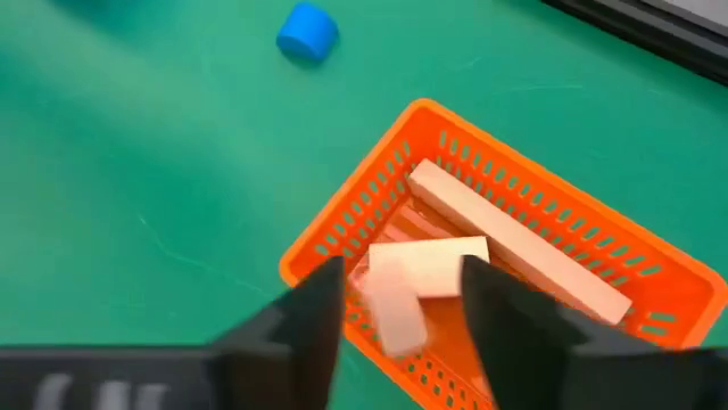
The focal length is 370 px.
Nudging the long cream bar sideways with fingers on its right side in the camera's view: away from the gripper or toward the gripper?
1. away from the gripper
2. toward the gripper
2.
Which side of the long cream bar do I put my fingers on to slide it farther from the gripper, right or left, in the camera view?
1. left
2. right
1.
